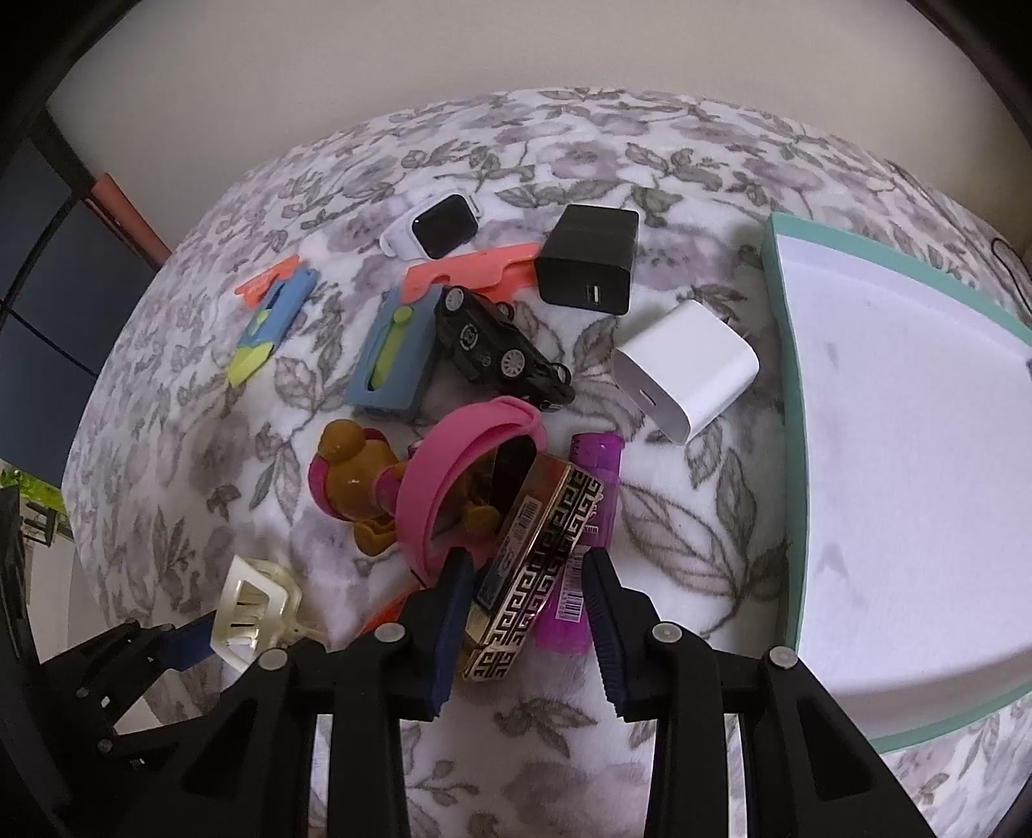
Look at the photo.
What does the gold patterned box at (535, 555) measure across, in cm? 2.1 centimetres.
the depth at the gold patterned box at (535, 555), in cm? 11.7 centimetres.
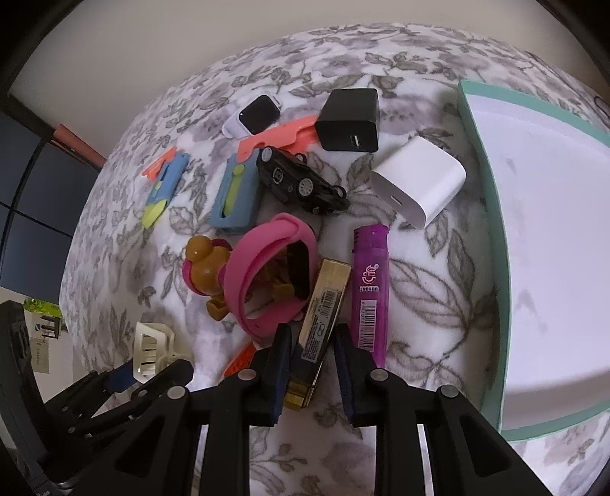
the depth at the gold rectangular case at (322, 305), in cm? 11.4 centimetres.
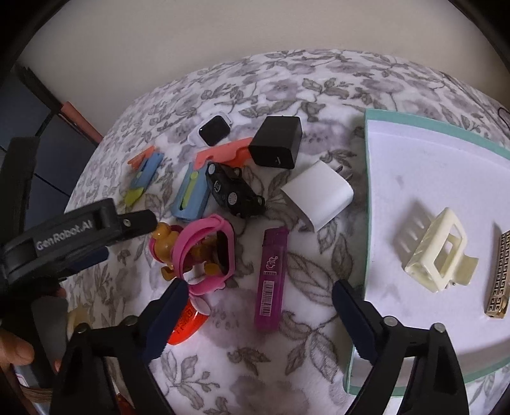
the depth at the white charger at (319, 195), in cm? 13.5 centimetres.
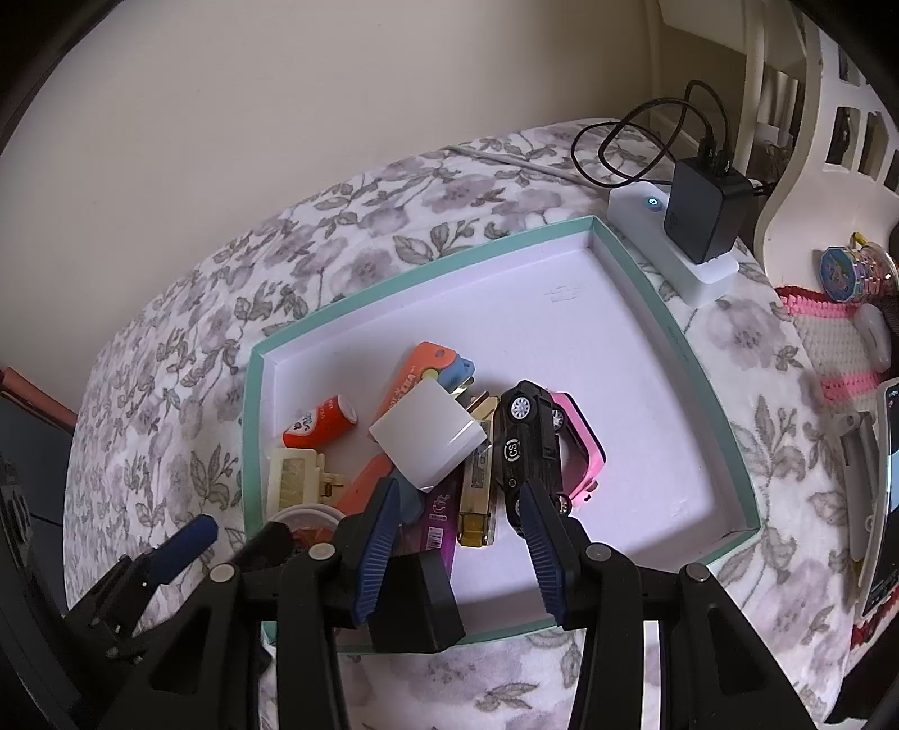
the depth at the tray at (663, 332), in cm? 18.1 centimetres.
